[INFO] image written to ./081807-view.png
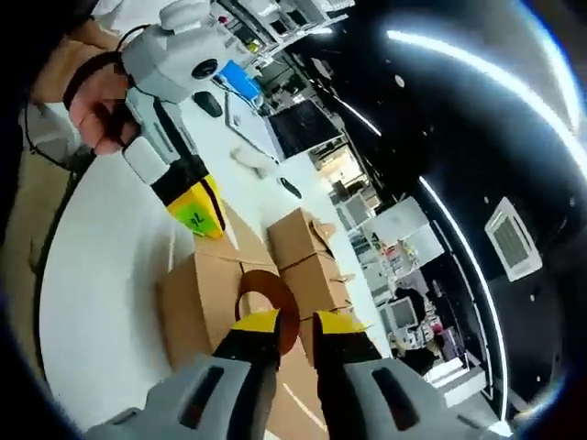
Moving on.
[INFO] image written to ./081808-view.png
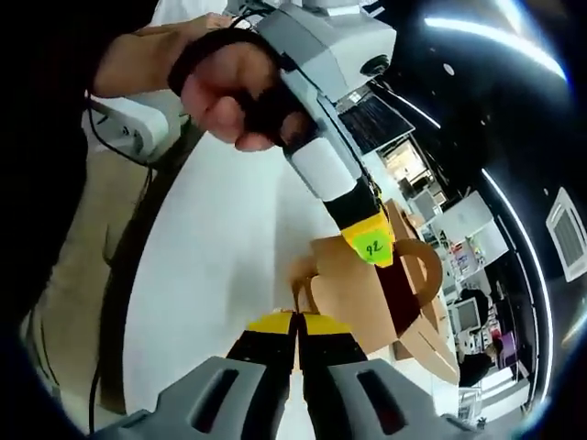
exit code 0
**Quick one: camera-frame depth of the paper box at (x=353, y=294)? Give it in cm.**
12.3 cm

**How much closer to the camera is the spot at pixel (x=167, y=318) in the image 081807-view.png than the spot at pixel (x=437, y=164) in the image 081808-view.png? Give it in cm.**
395.8 cm

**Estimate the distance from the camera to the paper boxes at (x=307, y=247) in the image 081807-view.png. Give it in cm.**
32.5 cm

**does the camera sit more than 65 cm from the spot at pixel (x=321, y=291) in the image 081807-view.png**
no

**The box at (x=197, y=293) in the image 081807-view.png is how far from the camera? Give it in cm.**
10.6 cm

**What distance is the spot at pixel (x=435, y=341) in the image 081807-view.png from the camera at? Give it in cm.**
152.4 cm

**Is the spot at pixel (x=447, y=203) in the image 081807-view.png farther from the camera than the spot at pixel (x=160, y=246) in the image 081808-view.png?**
yes

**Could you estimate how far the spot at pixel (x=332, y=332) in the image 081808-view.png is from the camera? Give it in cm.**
8.1 cm

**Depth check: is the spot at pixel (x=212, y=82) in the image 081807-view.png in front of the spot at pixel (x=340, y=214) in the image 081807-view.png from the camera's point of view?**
yes

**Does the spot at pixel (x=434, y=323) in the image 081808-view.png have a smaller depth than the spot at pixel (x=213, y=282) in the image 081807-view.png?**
no

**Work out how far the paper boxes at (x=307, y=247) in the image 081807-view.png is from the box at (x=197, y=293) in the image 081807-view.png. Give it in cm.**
23.3 cm

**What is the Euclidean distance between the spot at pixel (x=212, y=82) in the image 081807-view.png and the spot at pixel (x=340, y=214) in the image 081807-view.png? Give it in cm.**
247.4 cm

